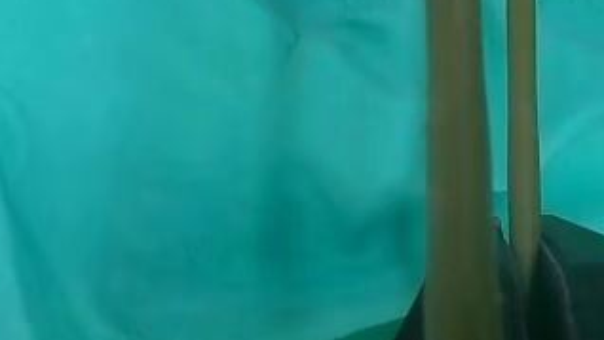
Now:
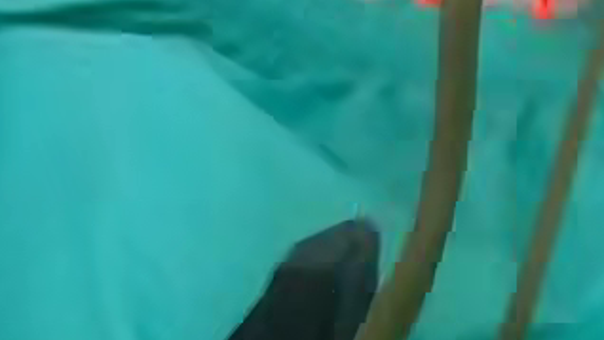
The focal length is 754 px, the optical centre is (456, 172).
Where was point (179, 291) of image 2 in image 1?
[53, 131]
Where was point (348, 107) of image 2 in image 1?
out of view
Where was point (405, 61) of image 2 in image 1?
out of view
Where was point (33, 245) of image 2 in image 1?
out of view
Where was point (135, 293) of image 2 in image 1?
out of view
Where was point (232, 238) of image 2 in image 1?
[120, 73]
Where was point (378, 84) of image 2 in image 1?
out of view
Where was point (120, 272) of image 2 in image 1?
out of view
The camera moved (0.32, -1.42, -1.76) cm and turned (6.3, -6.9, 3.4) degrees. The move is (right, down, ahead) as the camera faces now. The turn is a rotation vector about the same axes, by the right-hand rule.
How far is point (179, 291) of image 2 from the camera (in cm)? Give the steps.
Same point in image 1: (53, 131)
Lens distortion: small
Corrected for the turn = (53, 131) rotated by (-6.3, 6.9, -3.4) degrees = (163, 234)
Parallax in y = 234 − 291 = -57 px
Pixels from centre = 234 − 172 = 62 px
Depth = (focal length × move down − pixels from centre × move ahead) / parallax = (754 × (-1.42) − 62 × (-1.76)) / (-57) = (-1070.68 − (-109.12)) / (-57) = -961.56 / (-57) = 16.9 cm
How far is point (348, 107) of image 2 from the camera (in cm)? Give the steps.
Same point in image 1: out of view, so can't triangulate
Depth by eye ≈ 21.0 cm
